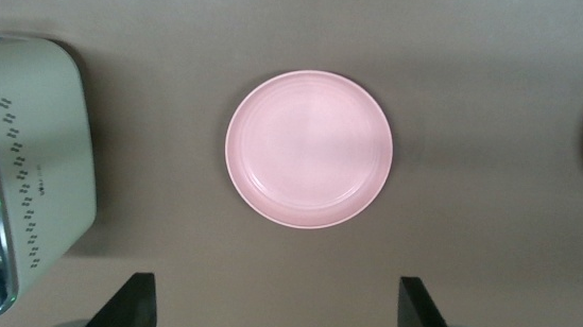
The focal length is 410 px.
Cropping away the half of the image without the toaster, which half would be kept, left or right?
Left
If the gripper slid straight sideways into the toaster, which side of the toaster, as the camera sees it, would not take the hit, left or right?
Left
